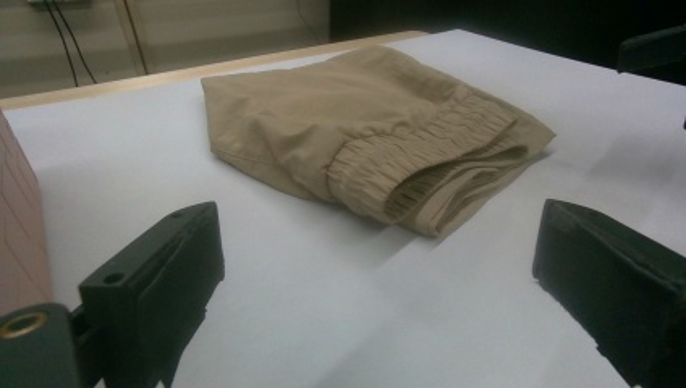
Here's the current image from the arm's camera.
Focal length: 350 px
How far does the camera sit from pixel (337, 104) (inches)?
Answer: Around 12.3 in
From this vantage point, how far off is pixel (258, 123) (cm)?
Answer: Around 25.4 cm
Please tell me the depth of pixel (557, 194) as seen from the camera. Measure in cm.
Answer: Around 25.7 cm
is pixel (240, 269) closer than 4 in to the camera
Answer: No
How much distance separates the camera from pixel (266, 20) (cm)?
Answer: Around 156.3 cm
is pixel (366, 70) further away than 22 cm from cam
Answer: Yes
